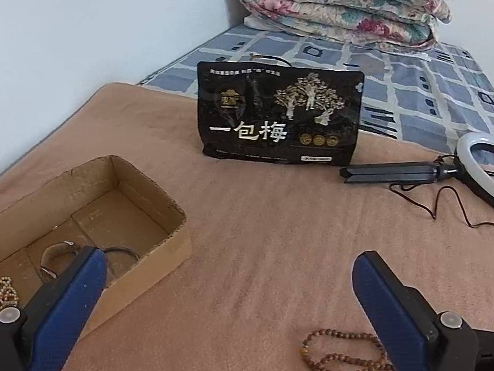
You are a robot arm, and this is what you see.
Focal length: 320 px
- On a centred gripper, which side is a bumper pad against the cardboard box at [103, 204] least needed, right or left? Return JSON.
- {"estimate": "right"}
- Is the right half of the image free of the part of the cardboard box at [103, 204]? Return JSON.
- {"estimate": "yes"}
